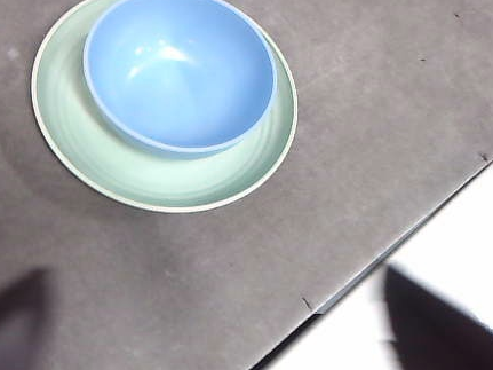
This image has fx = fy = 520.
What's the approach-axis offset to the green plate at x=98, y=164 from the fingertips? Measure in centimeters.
Around 24.2 centimeters to go.
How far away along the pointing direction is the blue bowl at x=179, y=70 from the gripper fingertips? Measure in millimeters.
Something like 315 millimeters.
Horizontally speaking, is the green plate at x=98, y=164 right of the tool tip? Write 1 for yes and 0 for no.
0
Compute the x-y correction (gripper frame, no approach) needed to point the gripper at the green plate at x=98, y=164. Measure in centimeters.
It's 8.5 centimeters to the left and 6.7 centimeters down.
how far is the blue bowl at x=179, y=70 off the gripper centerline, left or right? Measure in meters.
Looks like 0.031 meters to the left.
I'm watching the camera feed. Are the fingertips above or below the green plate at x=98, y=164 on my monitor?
In the picture, the fingertips are below the green plate at x=98, y=164.
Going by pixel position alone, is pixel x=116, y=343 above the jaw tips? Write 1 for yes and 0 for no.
0.
